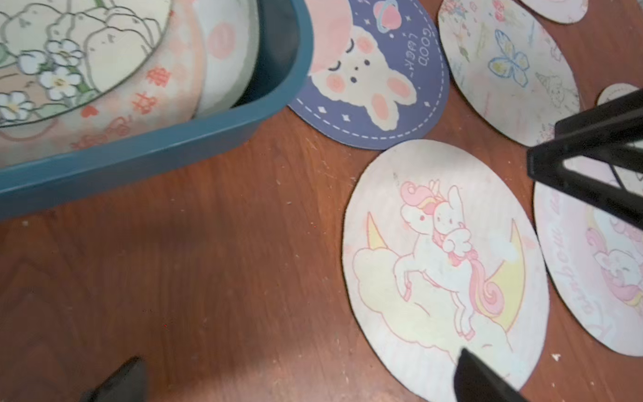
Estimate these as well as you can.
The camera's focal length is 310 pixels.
Q: From where this photo was taken, how far away is the spot at 125,254 in inches? Answer in JSON.
A: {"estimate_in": 6}
Q: quick check: the spot at 481,317 or the spot at 610,127 closer to cam? Answer in JSON.
A: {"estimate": "spot at 610,127"}
Q: Please report the distance between the lens and the spot at 286,287. [inches] Answer in JSON.
A: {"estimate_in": 7}
